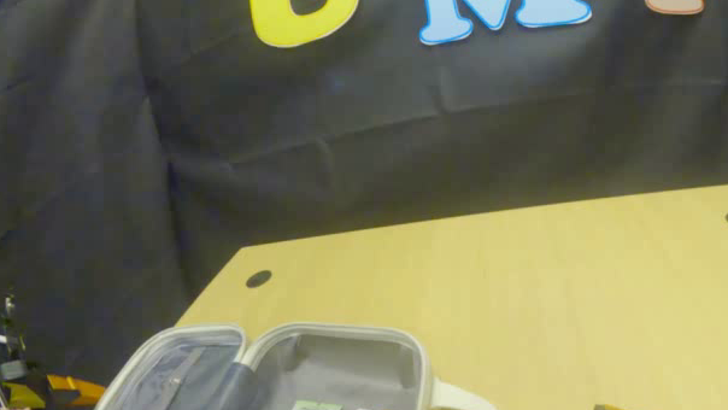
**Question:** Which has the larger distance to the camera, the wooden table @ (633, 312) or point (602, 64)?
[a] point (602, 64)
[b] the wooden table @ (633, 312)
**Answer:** a

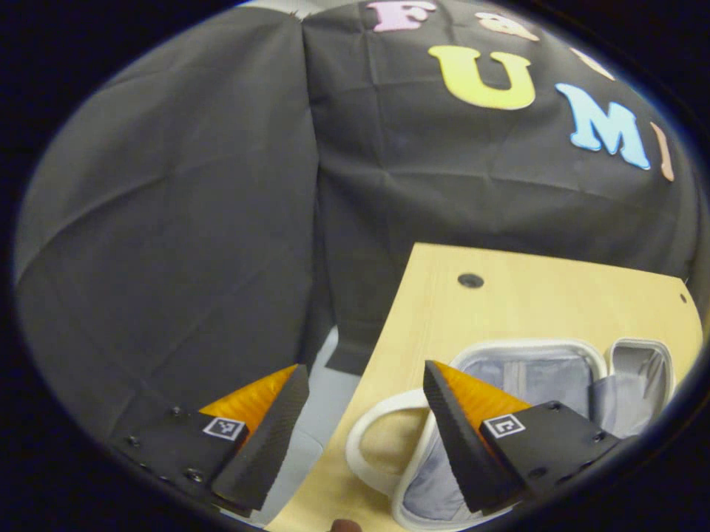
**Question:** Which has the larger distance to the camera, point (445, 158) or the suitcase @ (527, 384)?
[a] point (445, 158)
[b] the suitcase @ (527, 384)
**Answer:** a

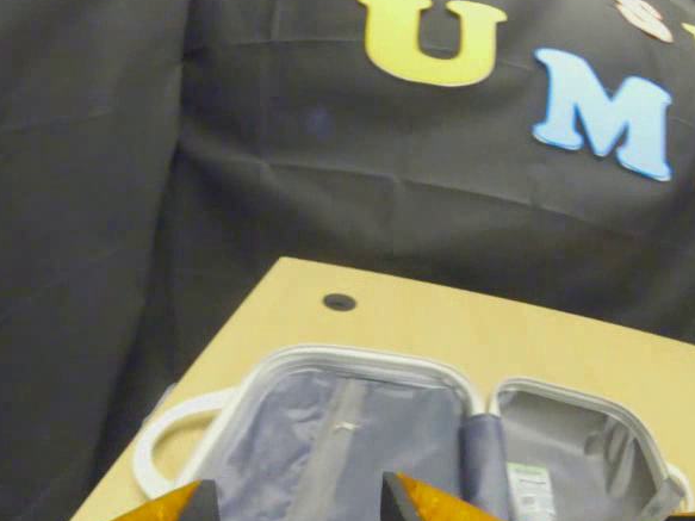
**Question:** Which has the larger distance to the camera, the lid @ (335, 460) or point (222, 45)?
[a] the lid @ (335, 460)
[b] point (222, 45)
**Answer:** b

